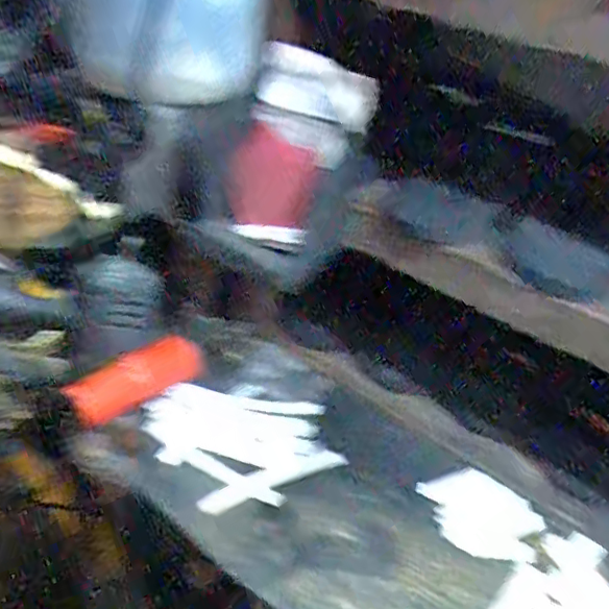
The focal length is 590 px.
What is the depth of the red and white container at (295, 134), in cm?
56.9
